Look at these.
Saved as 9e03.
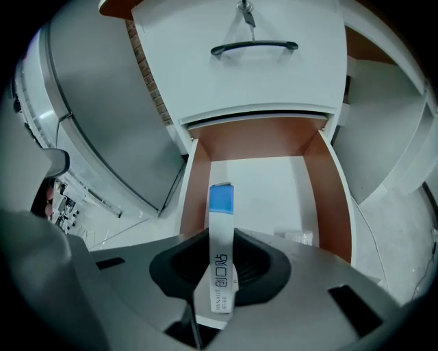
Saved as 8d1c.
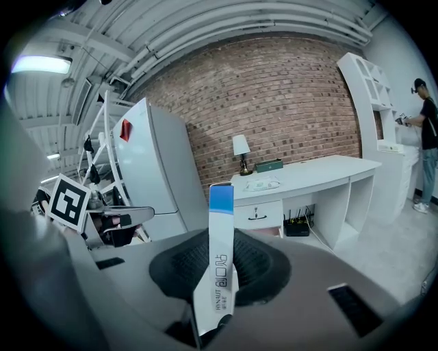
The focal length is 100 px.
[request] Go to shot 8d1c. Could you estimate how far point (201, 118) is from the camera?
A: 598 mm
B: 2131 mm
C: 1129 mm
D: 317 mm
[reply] C
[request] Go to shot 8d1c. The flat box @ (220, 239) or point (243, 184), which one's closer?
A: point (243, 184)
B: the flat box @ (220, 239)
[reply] B
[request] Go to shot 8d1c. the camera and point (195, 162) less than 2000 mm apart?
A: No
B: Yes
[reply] B
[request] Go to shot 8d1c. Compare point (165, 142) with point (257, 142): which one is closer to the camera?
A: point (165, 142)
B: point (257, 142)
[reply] A
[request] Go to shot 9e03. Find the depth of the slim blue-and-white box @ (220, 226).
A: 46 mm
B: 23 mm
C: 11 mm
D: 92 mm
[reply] D
